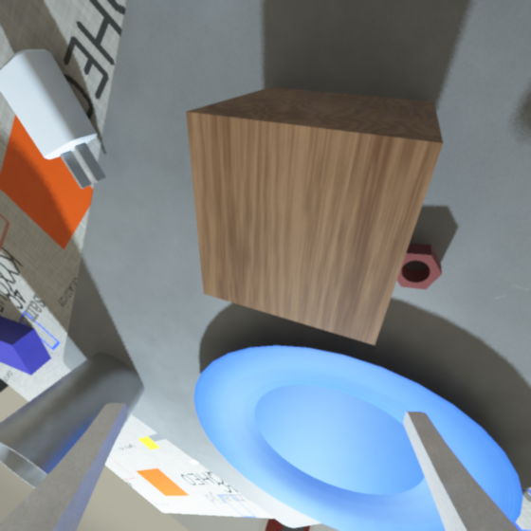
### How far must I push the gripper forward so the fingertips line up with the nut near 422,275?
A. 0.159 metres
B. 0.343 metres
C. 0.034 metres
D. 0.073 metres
C

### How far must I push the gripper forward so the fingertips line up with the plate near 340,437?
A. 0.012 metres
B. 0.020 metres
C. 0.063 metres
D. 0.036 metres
C

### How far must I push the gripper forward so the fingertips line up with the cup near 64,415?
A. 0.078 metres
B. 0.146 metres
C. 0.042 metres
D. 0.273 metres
A

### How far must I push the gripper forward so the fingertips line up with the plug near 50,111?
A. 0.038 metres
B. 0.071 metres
B

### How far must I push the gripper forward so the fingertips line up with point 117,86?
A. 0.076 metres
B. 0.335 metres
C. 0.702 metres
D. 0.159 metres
A

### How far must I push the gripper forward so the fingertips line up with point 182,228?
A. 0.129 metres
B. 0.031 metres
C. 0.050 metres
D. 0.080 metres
D

